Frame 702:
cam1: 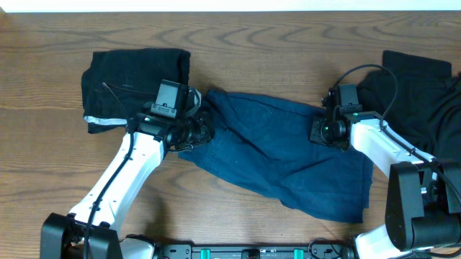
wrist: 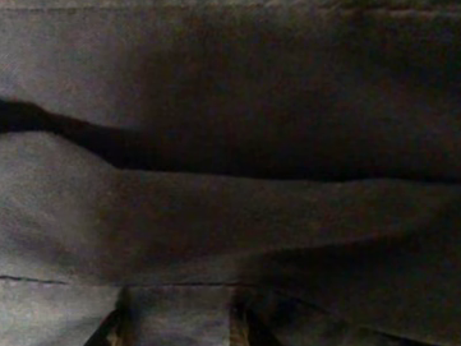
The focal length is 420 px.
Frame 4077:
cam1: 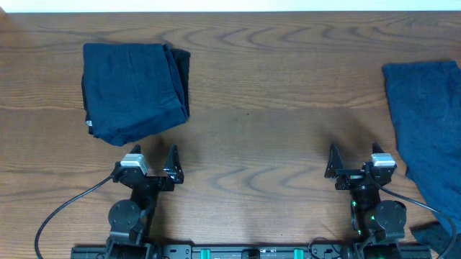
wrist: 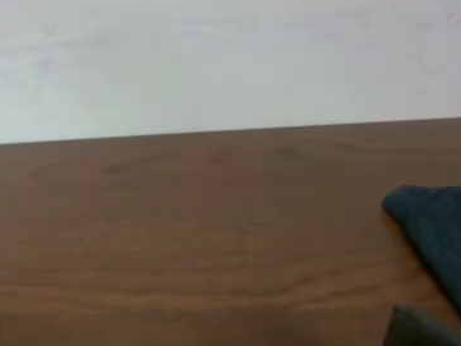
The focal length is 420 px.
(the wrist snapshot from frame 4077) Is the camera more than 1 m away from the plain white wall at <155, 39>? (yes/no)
no

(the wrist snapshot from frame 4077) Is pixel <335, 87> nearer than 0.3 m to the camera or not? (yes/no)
no

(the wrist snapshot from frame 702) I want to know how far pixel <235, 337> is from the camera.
Looks like 0.082 m.

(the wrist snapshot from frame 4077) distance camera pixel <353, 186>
Somewhere near 0.468 m.

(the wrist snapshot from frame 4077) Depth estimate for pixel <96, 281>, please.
It's 0.340 m away.

